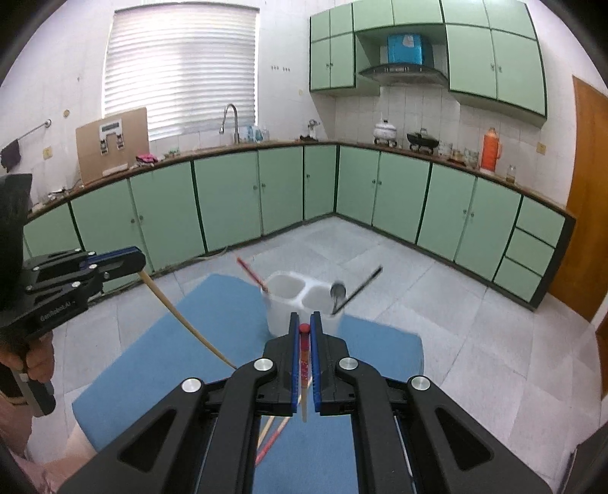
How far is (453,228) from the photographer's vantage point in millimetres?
1470

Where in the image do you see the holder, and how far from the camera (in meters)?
(283, 304), 0.389 meters

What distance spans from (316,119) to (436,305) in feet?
7.458

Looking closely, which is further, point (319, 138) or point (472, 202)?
point (319, 138)

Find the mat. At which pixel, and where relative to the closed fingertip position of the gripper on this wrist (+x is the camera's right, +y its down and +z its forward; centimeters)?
(380, 342), offset (15.9, 14.0, 32.2)

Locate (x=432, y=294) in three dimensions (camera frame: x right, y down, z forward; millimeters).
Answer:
(827, 229, 1333)

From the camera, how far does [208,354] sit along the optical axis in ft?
1.359

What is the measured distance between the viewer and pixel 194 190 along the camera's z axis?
53.87 inches

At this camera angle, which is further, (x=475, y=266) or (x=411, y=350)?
(x=475, y=266)

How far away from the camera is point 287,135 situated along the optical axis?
2192 millimetres

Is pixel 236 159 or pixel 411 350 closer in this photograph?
pixel 411 350

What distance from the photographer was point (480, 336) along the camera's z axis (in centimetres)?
99.5

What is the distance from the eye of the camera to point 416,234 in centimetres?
175.8

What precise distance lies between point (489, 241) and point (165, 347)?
184.0 cm

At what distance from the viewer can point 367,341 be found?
456mm

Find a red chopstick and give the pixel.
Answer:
(304, 357)

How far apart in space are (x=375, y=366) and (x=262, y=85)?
7.802 feet

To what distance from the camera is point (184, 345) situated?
42.7 cm

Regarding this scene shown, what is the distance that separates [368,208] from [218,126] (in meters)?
1.548

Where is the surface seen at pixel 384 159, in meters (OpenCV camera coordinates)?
(0.664, -0.818, 1.723)
